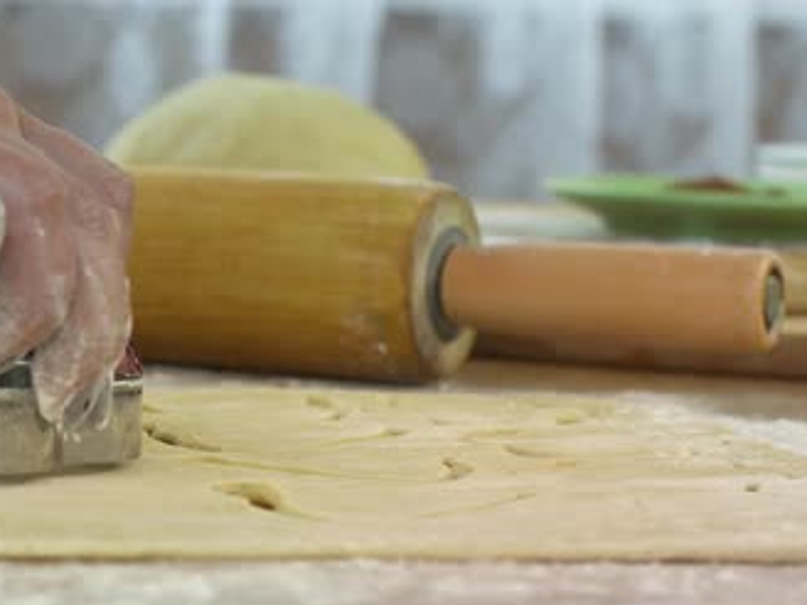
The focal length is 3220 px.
<question>Is the rolling pin handle at (618,296) nearer to the camera than the ball of dough, or the other way round?</question>
<answer>rolling pin handle</answer>
<question>Which has more distance from the camera: pixel (8,473) or pixel (350,281)?</question>
<answer>pixel (350,281)</answer>
<question>I want to know how far pixel (30,480) is from the camera. (Unit: inches)</question>
<answer>30.8</answer>
